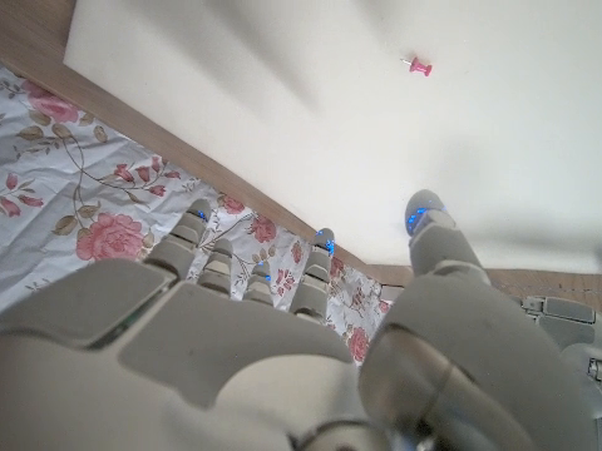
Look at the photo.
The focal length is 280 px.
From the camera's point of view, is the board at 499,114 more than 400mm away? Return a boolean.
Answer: false
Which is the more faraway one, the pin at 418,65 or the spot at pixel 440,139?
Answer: the spot at pixel 440,139
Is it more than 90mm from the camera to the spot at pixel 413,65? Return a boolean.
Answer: true
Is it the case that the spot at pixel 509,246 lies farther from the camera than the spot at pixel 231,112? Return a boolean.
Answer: true
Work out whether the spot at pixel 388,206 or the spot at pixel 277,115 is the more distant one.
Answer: the spot at pixel 388,206
